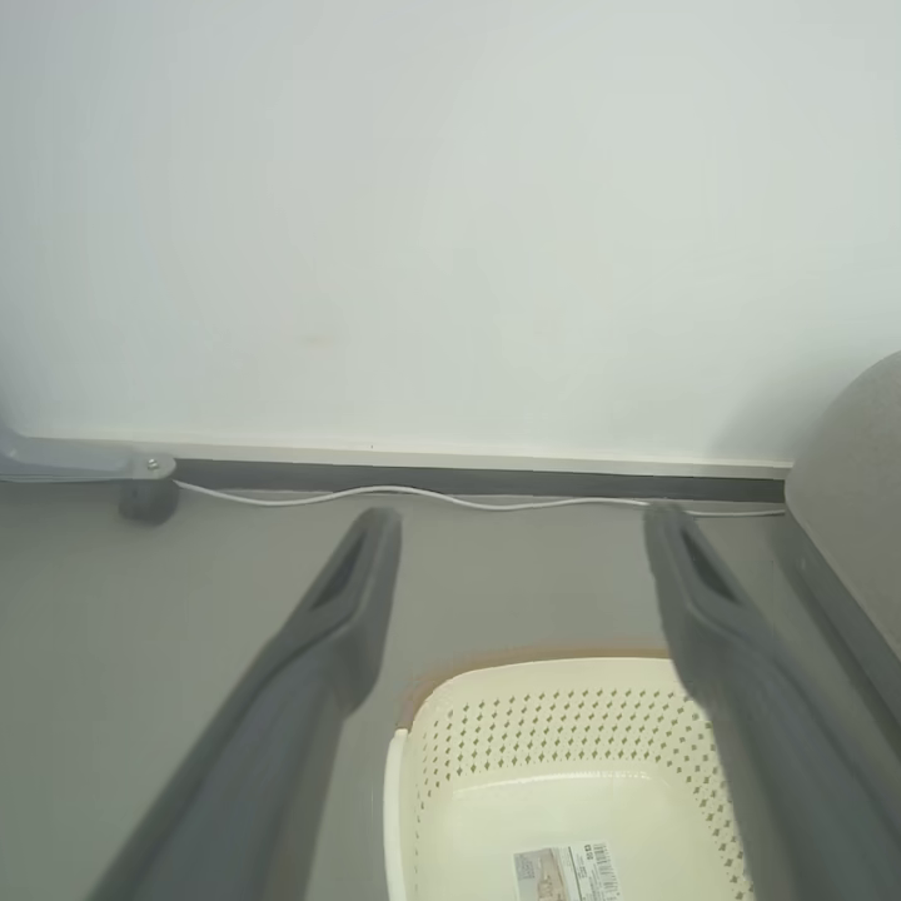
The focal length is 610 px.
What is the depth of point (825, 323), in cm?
77.9
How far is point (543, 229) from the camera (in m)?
0.65
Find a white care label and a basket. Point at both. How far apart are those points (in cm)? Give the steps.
White care label: at (568, 871), depth ≈ 49.4 cm
Basket: at (552, 780), depth ≈ 54.9 cm
Difference across the image ≈ 5.1 cm
Depth difference = 54.9 − 49.4 = 5.5 cm
Straight-line distance = √(difference across the image² + depth difference²) = √(5.1² + 5.5²) = 7.5 cm
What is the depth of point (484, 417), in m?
0.80
